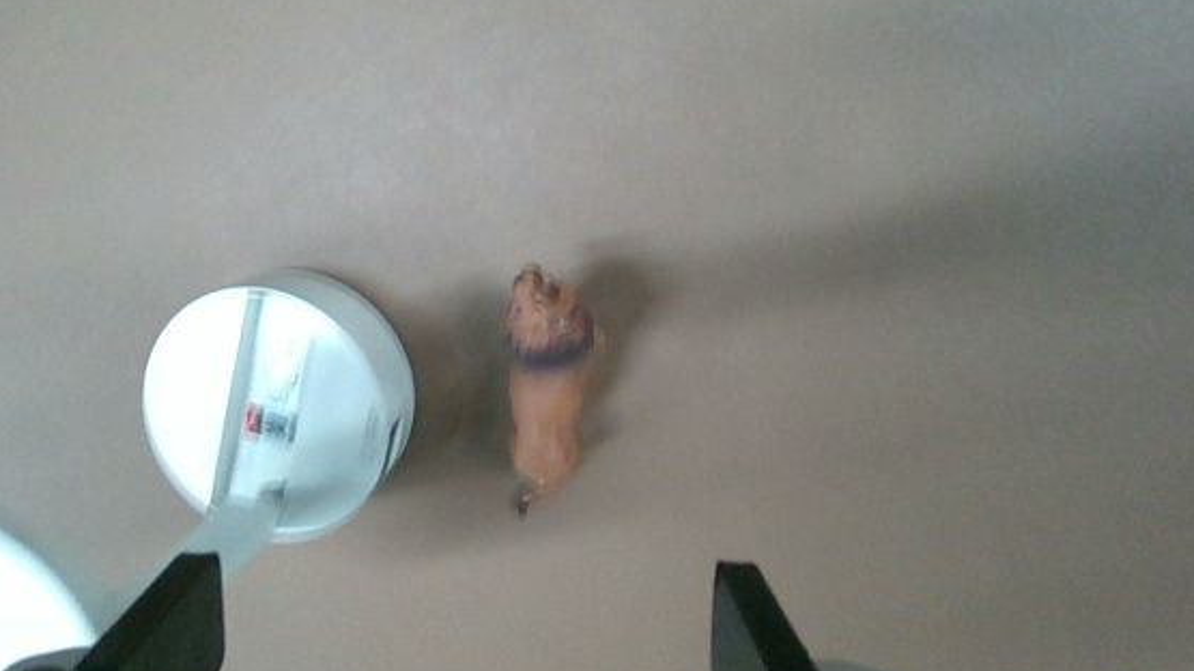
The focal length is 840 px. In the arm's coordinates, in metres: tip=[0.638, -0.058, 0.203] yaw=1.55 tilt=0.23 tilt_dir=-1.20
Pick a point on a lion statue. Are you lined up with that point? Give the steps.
Lion statue: at (547, 381)
Going straight down, the gripper lands at: (579, 388)
Offset right in the picture ≈ -0.011 m
Offset up in the picture ≈ 0.004 m
Picture right, in the arm's axes = (cos(yaw), sin(yaw)) = (cos(1.55), sin(1.55)) = (0.021, 1.000)
Picture up, in the arm's axes = (-sin(yaw), cos(yaw)) = (-1.000, 0.021)
Move = offset right · picture right + offset up · picture up = -0.011 · (0.021, 1.000) + 0.004 · (-1.000, 0.021) = (-0.004, -0.011) m
Goal = tip + move = (0.638, -0.058) + (-0.004, -0.011) = (0.634, -0.069) m
Length of the move = √((-0.004)² + (-0.011)²) = 0.012 m
Lined up (within 0.02 m)? 0.012 < 0.02, so yes
